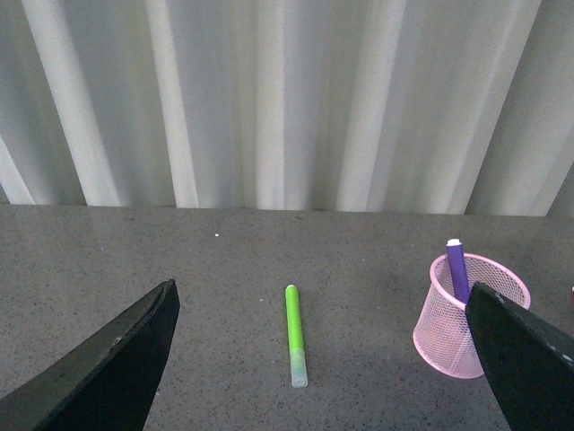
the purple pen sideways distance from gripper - Right 166 millimetres.
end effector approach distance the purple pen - 226 millimetres.
